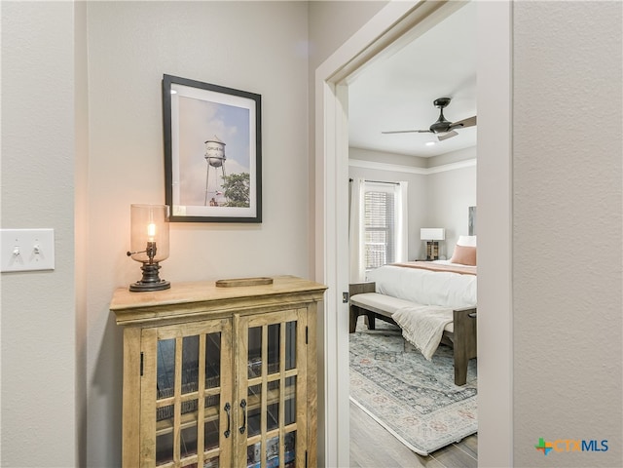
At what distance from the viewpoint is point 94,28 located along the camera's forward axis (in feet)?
4.35

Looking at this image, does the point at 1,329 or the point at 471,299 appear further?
the point at 471,299

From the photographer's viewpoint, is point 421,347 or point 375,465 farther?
point 421,347

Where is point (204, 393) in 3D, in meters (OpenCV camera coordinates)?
(-0.40, 0.59, 1.20)

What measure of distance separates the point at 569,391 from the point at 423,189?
617 cm

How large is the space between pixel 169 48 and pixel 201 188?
65 centimetres

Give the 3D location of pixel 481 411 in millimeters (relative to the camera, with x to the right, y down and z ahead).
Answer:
(470, 492, 887)

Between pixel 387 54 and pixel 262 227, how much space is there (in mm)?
985

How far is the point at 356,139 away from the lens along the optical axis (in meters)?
5.18

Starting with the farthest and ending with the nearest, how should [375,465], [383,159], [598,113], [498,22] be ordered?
[383,159] > [375,465] > [498,22] > [598,113]

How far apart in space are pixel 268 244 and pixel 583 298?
131 centimetres

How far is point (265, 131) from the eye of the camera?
1.70 m

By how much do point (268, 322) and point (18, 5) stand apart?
1.28 metres

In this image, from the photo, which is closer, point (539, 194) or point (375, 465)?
point (539, 194)

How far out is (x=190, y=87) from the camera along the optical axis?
149 centimetres

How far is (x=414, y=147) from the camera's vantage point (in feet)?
18.5

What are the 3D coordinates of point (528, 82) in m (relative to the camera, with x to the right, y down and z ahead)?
(0.52, -0.37, 0.77)

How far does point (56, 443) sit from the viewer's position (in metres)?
0.96

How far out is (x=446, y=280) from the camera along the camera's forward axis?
11.5 feet

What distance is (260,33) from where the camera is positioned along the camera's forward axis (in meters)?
1.68

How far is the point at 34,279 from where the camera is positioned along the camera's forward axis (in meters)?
0.93

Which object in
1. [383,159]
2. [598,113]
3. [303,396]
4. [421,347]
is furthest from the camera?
[383,159]

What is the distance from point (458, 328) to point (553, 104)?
2253 mm
